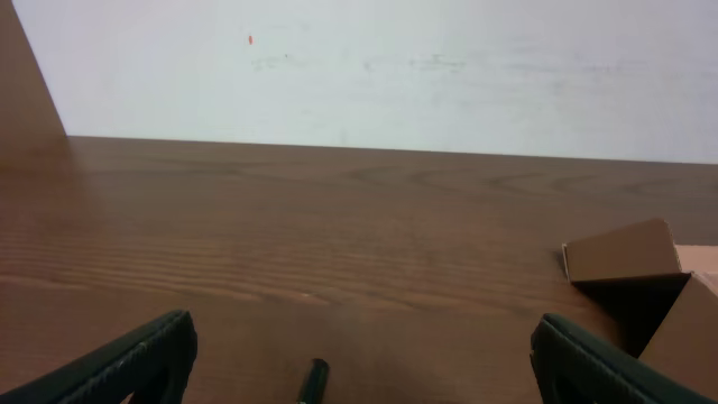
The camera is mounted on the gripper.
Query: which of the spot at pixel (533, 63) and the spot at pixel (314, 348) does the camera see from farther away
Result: spot at pixel (533, 63)
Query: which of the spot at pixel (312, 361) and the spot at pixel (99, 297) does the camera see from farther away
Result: spot at pixel (99, 297)
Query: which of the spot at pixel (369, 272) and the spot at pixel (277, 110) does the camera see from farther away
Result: spot at pixel (277, 110)
